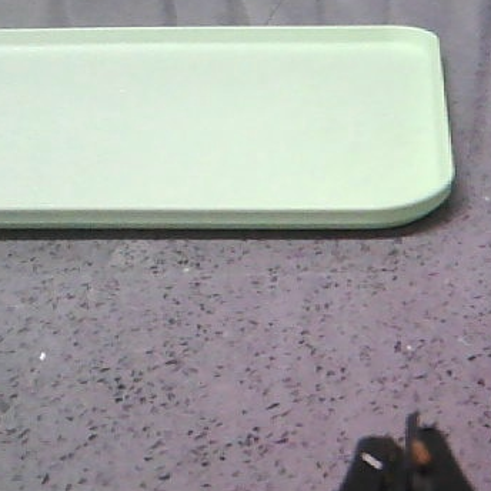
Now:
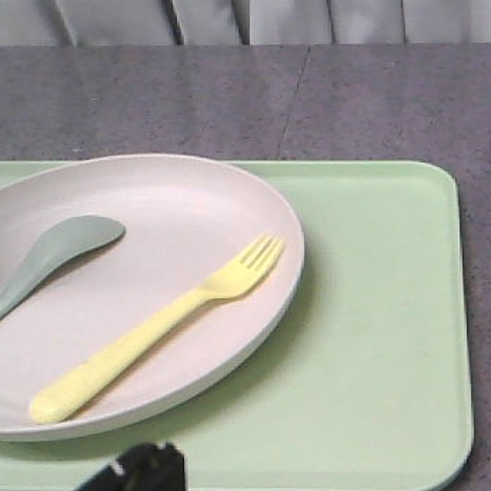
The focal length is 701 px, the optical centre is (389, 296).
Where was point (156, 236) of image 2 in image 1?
[128, 74]
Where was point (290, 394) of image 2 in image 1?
[260, 169]
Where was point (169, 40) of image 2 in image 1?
out of view
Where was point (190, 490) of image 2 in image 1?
[146, 210]
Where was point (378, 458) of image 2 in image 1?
[353, 205]
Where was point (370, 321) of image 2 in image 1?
[347, 126]
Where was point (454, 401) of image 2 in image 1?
[434, 170]
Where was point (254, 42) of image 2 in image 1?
out of view
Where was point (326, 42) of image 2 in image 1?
out of view
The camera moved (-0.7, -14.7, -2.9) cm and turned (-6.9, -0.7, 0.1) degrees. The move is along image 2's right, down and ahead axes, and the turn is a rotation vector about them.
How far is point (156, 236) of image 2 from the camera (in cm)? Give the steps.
In image 1: (128, 74)
Lens distortion: small
Corrected for the turn = (128, 74) rotated by (6.9, 0.7, -0.1) degrees = (125, -21)
Parallax in y = -21 - 236 = -257 px
Pixels from centre = -21 - 296 = -317 px
Depth = (focal length * move down - pixels from centre * move ahead) / parallax = (701 * (-14.7) - (-317) * (-2.9)) / (-257) = (-10304.7 - 919.3) / (-257) = -11224 / (-257) = 43.7 cm
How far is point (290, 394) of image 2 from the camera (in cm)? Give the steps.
In image 1: (260, 169)
Lens distortion: small
Corrected for the turn = (260, 169) rotated by (6.9, 0.7, -0.1) degrees = (265, 80)
Parallax in y = 80 - 394 = -314 px
Pixels from centre = 80 - 296 = -216 px
Depth = (focal length * move down - pixels from centre * move ahead) / parallax = (701 * (-14.7) - (-216) * (-2.9)) / (-314) = (-10304.7 - 626.4) / (-314) = -10931.1 / (-314) = 34.8 cm
